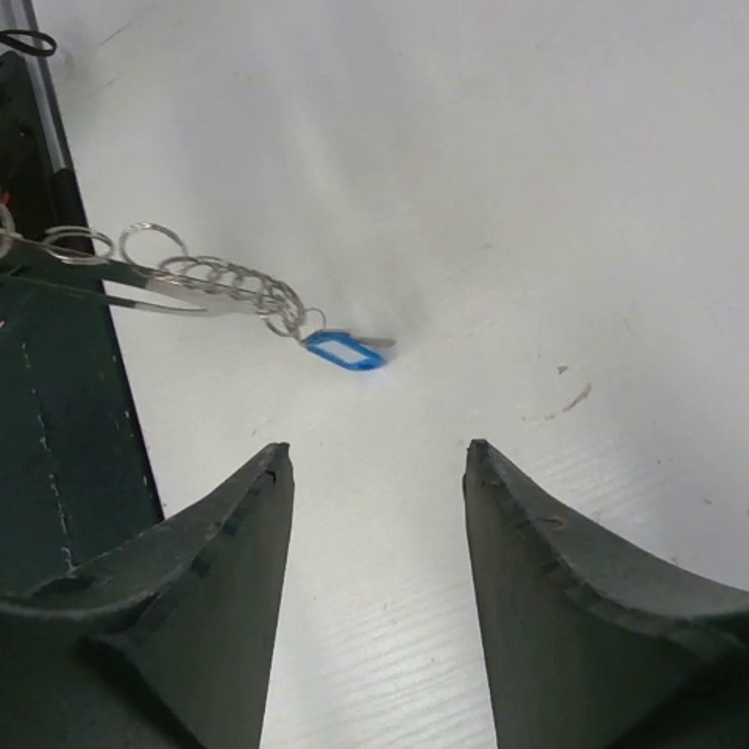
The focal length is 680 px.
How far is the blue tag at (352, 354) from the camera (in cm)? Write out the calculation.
Physical size: about 3.9 cm
Edge pixels: (314, 334), (375, 367)
Apparent size = sqrt((375 - 314)^2 + (367 - 334)^2) = 69 px
Distance = focal length * physical size / apparent size = 680 * 3.9 / 69 = 38.4 cm
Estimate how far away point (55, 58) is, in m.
0.523
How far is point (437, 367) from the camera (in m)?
0.347
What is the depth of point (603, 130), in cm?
34.7
